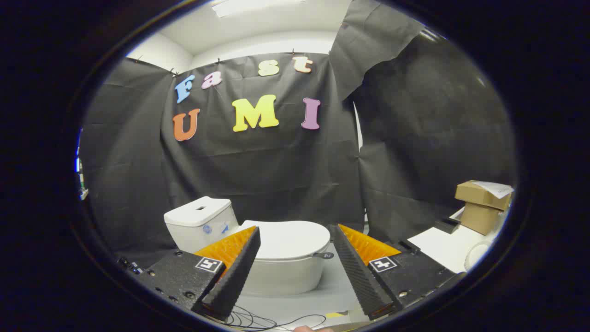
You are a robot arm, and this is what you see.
Query: i need the depth for the spot at pixel 220,225
Report lengths in centimeters. A rough figure will do. Return JSON.
Result: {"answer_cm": 56}
Query: Is the camera more than 310cm away from the spot at pixel 308,178? Return JSON.
Result: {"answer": false}
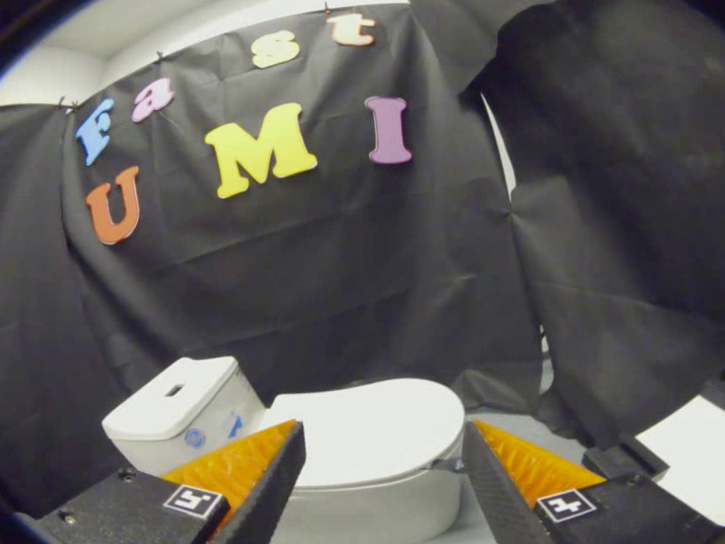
Query: i need the depth for the toilet at 350,483
Report lengths in centimeters. A rough figure will do. Return JSON.
Result: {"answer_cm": 39}
Query: Is the camera more than 100cm away from the spot at pixel 176,383? Return JSON.
Result: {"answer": false}
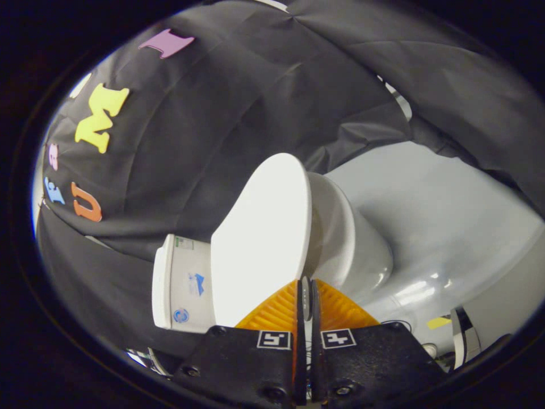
Query: i need the depth for the tank at 188,286
Report lengths in centimeters. A rough figure will do. Return JSON.
Result: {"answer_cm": 45}
Query: Is the camera more than 32cm away from the spot at pixel 350,183? Return JSON.
Result: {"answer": true}
